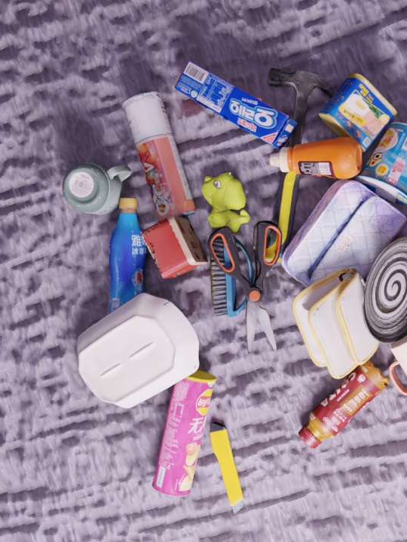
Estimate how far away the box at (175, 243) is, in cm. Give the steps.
Edge pixels: (160, 220), (185, 273)
Real size across the line of sight ≈ 9.6 cm
Size in the image = √((185 − 160)² + (273 − 220)²) = 59 px
Focal length ≈ 690 px
Depth = focal length × real size / size in the image = 690 × 9.6 / 59 = 112.3 cm
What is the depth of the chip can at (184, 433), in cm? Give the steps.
Edge pixels: (198, 370), (170, 495)
Real size across the line of sight ≈ 22.3 cm
Size in the image = √((198 − 170)² + (495 − 370)²) = 128 px
Depth = focal length × real size / size in the image = 690 × 22.3 / 128 = 120.2 cm
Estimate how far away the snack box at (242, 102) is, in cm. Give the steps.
Edge pixels: (180, 74), (289, 136)
Real size across the line of sight ≈ 20.7 cm
Size in the image = √((289 − 180)² + (136 − 74)²) = 125 px
Depth = focal length × real size / size in the image = 690 × 20.7 / 125 = 114.3 cm
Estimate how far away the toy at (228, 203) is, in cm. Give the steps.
Edge pixels: (221, 173), (233, 233)
Real size across the line of sight ≈ 10.5 cm
Size in the image = √((233 − 221)² + (233 − 173)²) = 61 px
Depth = focal length × real size / size in the image = 690 × 10.5 / 61 = 118.8 cm
